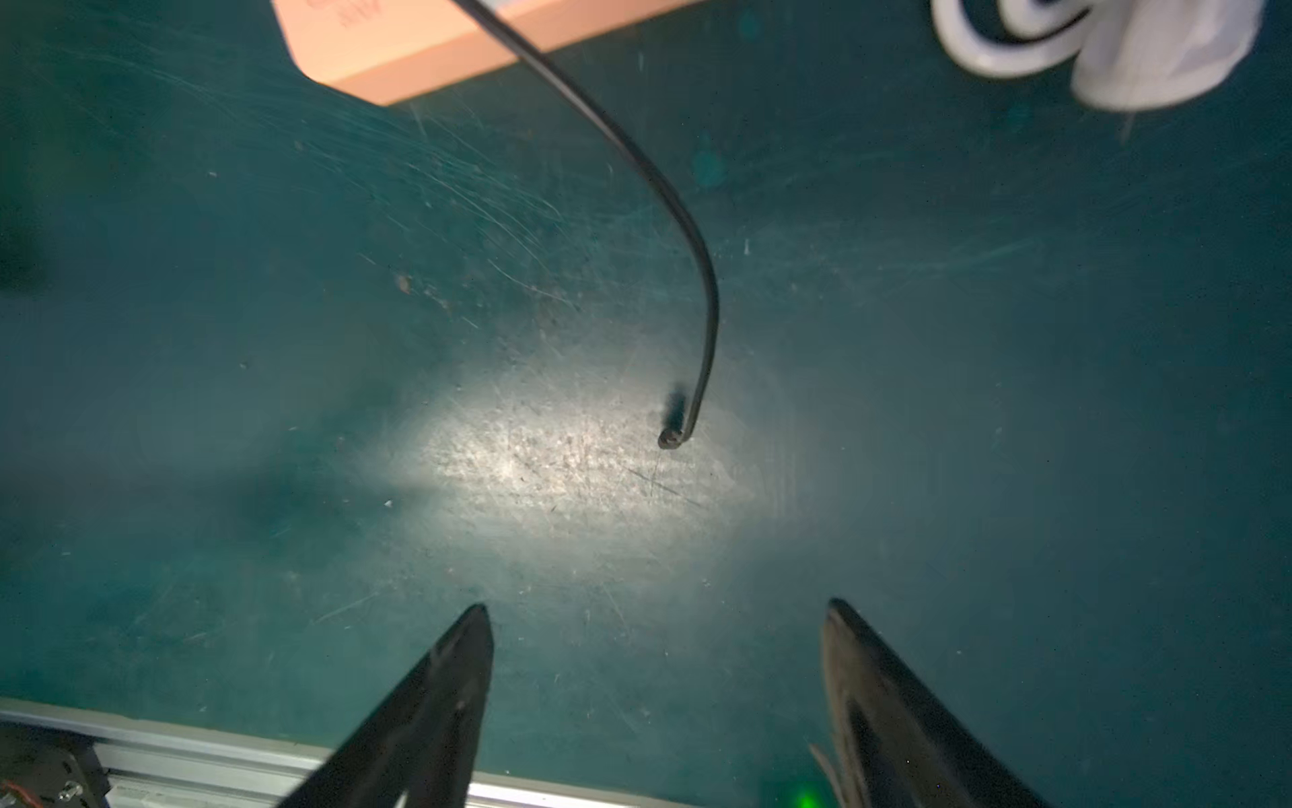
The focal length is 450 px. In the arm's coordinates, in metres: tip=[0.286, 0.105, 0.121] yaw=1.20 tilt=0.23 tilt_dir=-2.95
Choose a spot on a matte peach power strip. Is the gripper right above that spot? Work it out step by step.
Matte peach power strip: pixel (387, 52)
Spot straight below the gripper: (680, 427)
Gap right in the image ≈ -0.100 m
Gap up in the image ≈ 0.134 m
Image right, in the arm's axes = (cos(yaw), sin(yaw)) = (cos(1.20), sin(1.20)) = (0.362, 0.932)
Image up, in the arm's axes = (-sin(yaw), cos(yaw)) = (-0.932, 0.362)
Move = gap right * image right + gap up * image up = -0.100 * (0.362, 0.932) + 0.134 * (-0.932, 0.362) = (-0.161, -0.045) m
New position = tip + move = (0.286, 0.105) + (-0.161, -0.045) = (0.125, 0.060) m
Distance to move = sqrt((-0.161)^2 + (-0.045)^2) = 0.167 m
Lined up (within 0.02 m)? 0.167 >= 0.02, so no
